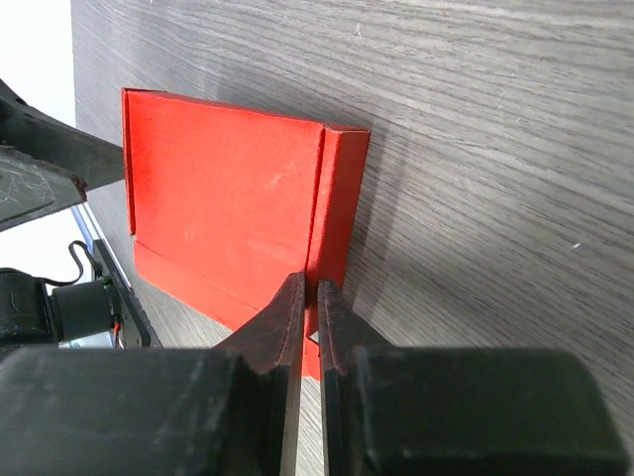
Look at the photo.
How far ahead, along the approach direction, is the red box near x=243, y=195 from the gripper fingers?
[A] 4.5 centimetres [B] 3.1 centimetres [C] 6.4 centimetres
B
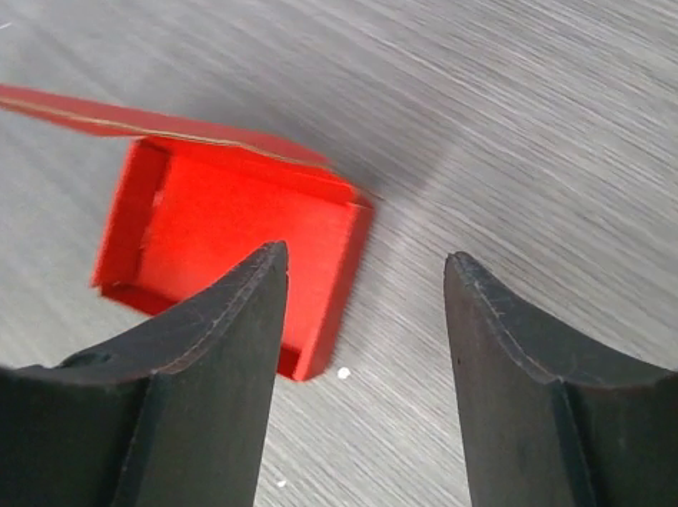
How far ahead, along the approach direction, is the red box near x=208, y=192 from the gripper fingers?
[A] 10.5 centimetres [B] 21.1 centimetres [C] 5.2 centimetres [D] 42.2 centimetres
A
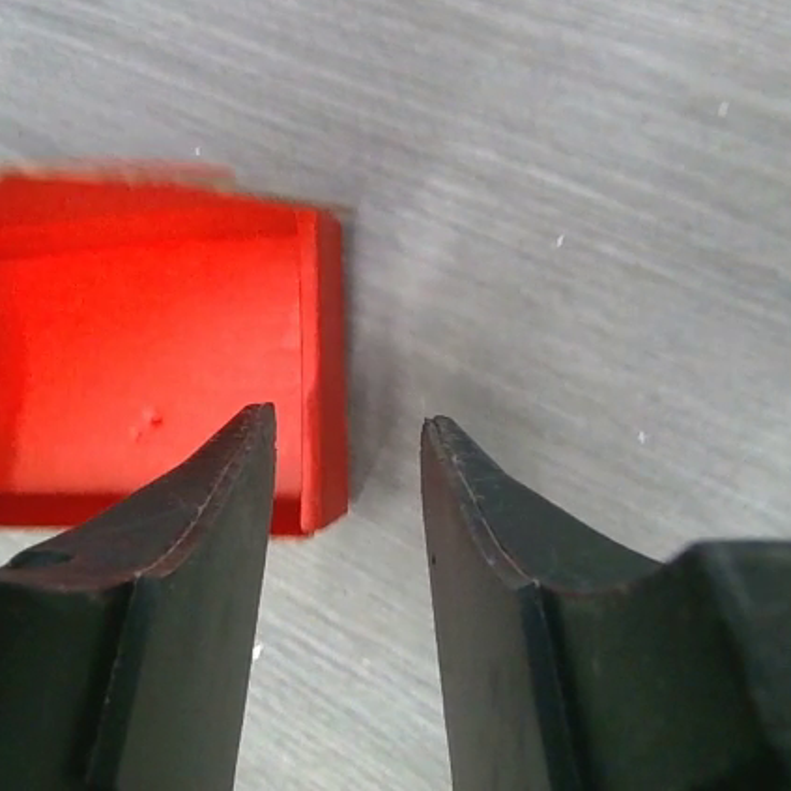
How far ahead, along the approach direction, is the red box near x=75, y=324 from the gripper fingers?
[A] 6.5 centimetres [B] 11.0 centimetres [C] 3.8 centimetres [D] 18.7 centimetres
A
